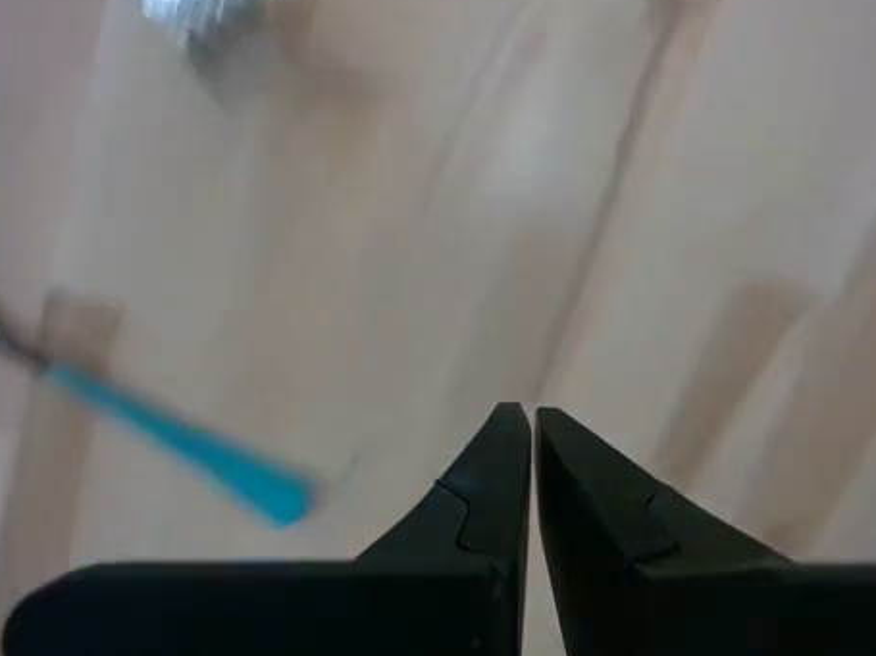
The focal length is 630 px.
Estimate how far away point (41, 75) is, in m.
0.181
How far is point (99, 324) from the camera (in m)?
0.202
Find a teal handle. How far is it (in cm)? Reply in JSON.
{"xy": [270, 487], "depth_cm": 22.5}
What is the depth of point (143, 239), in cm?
19.7
